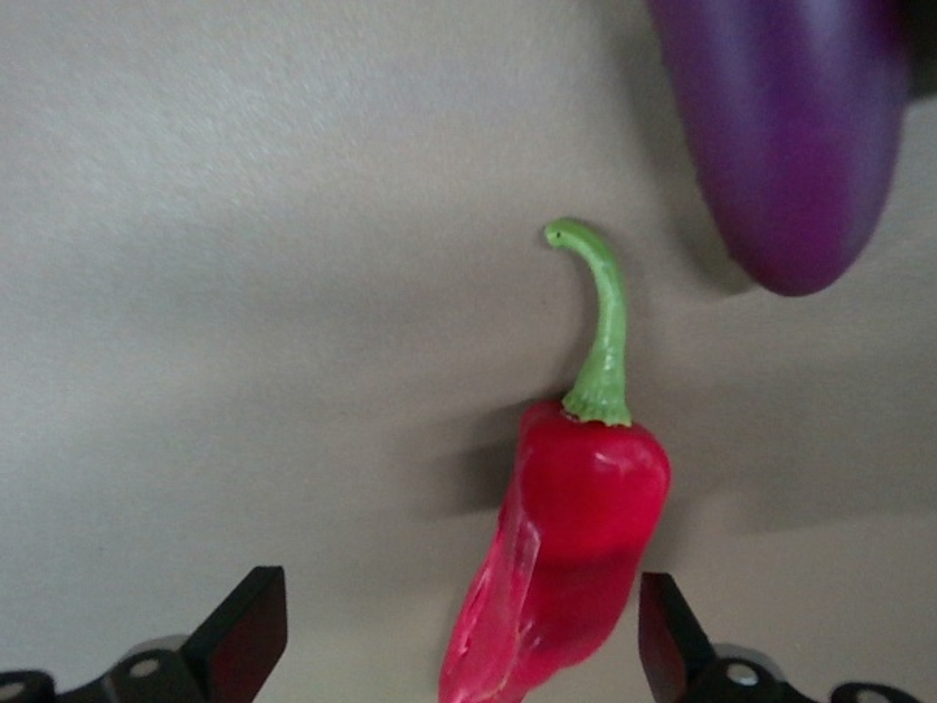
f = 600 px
(1) If someone crossed the eggplant over to the gripper's opposite side, would it move left or right as seen by the camera?
Solution: left
(2) Turn the image a quarter turn anticlockwise: which of the chili at (560, 567) or the eggplant is then nearer the right-hand edge?
Solution: the chili
(3) Would a robot be mistaken if it reported that the chili at (560, 567) appears right of the eggplant in the camera image?
Solution: yes
